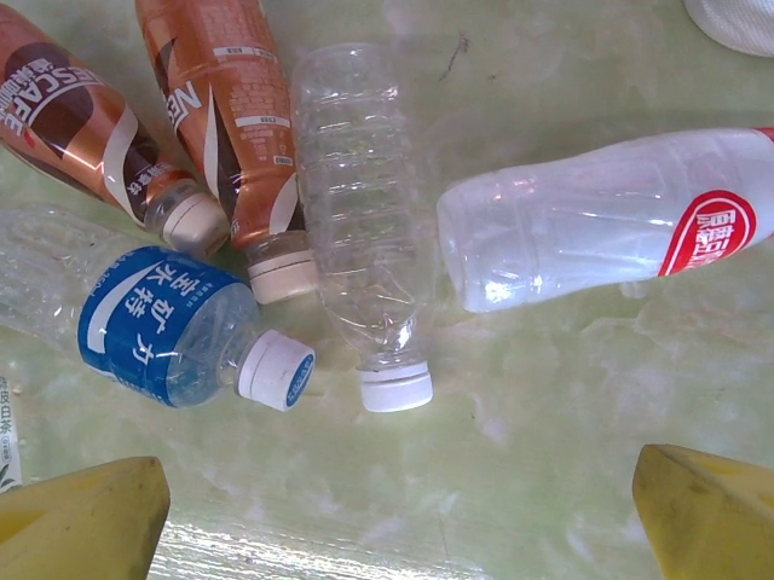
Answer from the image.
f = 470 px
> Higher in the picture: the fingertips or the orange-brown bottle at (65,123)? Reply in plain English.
In the picture, the orange-brown bottle at (65,123) appears higher than the fingertips.
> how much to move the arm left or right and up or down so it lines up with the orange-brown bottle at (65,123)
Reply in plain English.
Pointing the fingers straight at the orange-brown bottle at (65,123) calls for a shift of 15.1 cm to the left and 5.2 cm up.
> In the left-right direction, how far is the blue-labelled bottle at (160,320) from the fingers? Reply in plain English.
In the left-right direction, the blue-labelled bottle at (160,320) is displaced from the claw by 9.2 cm to the left.
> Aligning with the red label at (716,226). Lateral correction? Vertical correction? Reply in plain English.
Lining up the fingers on the red label at (716,226) means moving them 12.3 cm to the right and 2.0 cm up.
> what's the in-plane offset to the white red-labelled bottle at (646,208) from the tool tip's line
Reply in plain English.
The gripper is lined up with the white red-labelled bottle at (646,208) once it moves 9.6 cm to the right and 2.6 cm up.
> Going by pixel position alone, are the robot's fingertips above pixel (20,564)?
Yes.
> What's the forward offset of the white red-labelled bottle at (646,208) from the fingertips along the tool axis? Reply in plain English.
The along-axis distance from the fingertips to the white red-labelled bottle at (646,208) works out to 10.7 cm.
